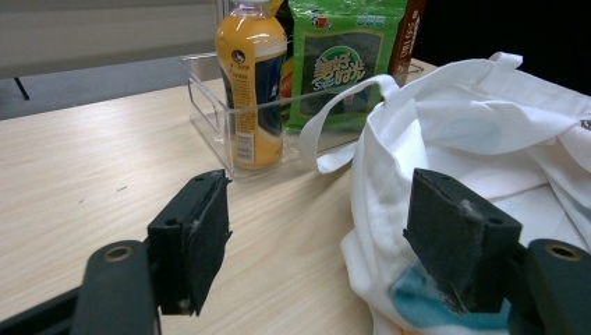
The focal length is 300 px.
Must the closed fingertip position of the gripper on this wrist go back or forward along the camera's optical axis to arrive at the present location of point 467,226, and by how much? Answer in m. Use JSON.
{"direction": "back", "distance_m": 0.040}

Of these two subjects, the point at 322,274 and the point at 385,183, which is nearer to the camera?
the point at 385,183

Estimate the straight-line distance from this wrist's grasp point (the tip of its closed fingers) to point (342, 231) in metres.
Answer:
0.15

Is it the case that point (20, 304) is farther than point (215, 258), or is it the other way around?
point (20, 304)

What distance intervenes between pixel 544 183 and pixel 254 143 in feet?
1.01

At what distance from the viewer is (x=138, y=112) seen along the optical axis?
1.298 ft

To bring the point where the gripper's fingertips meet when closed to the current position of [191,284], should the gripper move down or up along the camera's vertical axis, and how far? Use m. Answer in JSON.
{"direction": "down", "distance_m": 0.020}

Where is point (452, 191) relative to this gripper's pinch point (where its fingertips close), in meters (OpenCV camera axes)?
(0.034, -0.001, -0.030)

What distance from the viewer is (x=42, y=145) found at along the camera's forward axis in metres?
0.32

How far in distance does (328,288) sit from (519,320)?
159 millimetres

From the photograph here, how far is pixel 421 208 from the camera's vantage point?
3.68 inches

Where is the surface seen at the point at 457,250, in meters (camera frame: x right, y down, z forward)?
(0.041, 0.021, 0.077)

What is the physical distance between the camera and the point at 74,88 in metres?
1.79

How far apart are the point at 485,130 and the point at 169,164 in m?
0.33

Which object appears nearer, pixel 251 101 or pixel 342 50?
pixel 251 101

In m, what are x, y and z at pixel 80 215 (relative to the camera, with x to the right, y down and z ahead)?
(-0.180, 0.040, 0.251)

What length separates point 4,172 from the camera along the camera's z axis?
287 millimetres

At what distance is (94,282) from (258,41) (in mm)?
212

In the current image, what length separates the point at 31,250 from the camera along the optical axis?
0.22 m

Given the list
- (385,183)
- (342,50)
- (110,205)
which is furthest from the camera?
(342,50)

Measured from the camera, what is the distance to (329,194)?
0.29 metres

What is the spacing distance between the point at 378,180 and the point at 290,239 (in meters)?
0.10

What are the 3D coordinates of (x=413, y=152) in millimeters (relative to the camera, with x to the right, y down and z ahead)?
(81, -10, 209)

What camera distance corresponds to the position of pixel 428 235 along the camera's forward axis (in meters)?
0.09

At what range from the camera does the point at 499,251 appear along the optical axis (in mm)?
69

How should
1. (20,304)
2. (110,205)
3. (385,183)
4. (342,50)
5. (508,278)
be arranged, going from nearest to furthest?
(508,278) → (385,183) → (20,304) → (110,205) → (342,50)

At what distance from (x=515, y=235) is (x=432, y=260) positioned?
2.5 cm
